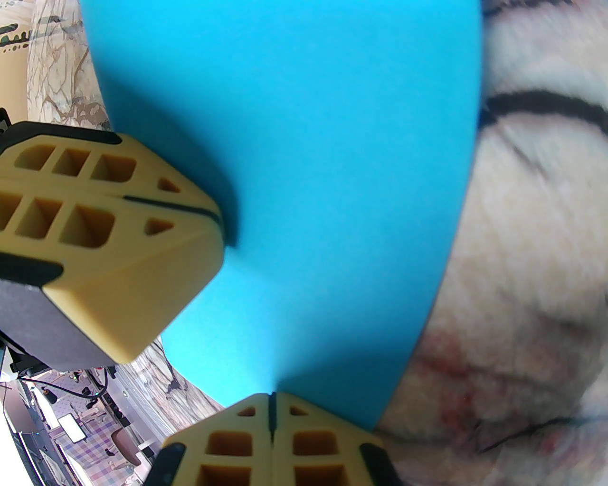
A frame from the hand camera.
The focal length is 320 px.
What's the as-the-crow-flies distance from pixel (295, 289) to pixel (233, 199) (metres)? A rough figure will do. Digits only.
0.02
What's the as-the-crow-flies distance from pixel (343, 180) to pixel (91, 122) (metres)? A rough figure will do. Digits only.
0.14
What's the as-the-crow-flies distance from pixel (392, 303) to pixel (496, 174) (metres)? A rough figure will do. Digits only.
0.03
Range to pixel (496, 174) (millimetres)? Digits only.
34
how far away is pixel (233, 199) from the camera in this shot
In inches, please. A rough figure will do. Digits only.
3
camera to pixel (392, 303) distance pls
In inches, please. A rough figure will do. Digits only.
2
